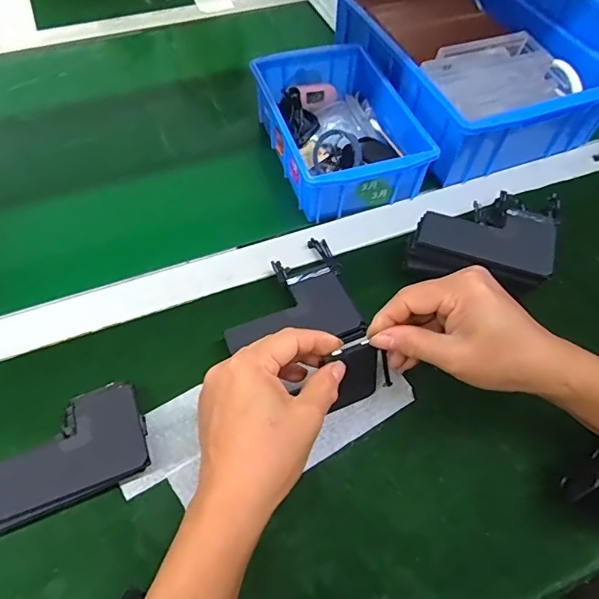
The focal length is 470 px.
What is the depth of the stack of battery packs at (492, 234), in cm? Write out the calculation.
Edge pixels: (411, 237), (555, 250)
Actual span ~ 13.3 cm
Span in pixels = sqrt((555 - 411)**2 + (250 - 237)**2) = 145 px
Depth = focal length * actual span / span in pixels = 470 * 13.3 / 145 = 43.1 cm
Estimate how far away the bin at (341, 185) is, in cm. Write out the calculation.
Edge pixels: (309, 48), (380, 206)
Actual span ~ 18.4 cm
Span in pixels = sqrt((380 - 309)**2 + (206 - 48)**2) = 173 px
Depth = focal length * actual span / span in pixels = 470 * 18.4 / 173 = 50.0 cm
